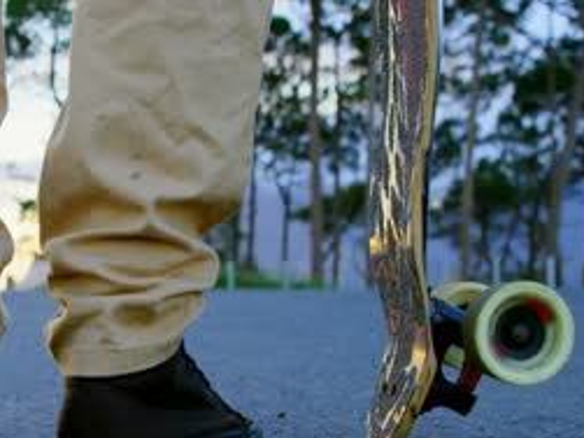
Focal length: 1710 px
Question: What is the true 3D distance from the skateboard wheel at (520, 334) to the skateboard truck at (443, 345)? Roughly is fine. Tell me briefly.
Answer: Straight line: 0.05 m.

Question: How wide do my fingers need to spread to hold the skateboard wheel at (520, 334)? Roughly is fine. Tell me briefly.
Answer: Just about 0.07 m.

